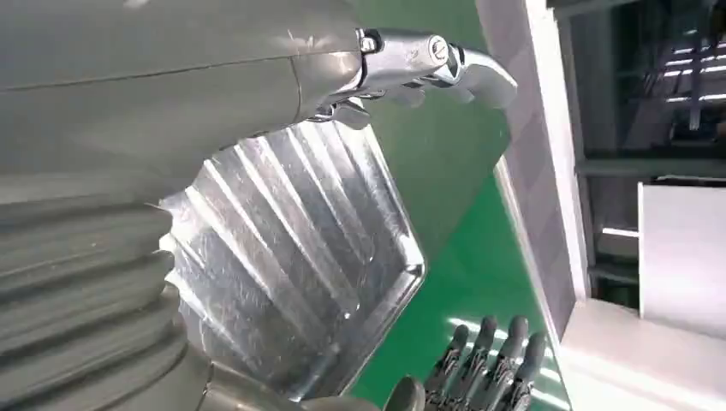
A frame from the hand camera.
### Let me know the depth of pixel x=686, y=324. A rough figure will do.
approx. 2117 mm

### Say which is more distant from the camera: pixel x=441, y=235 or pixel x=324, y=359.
pixel x=441, y=235

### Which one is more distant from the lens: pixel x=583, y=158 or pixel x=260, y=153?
pixel x=583, y=158

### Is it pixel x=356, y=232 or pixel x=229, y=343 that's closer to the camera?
pixel x=229, y=343

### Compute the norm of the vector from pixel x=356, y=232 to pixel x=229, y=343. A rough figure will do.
approx. 136 mm

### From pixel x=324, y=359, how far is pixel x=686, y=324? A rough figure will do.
approx. 2677 mm

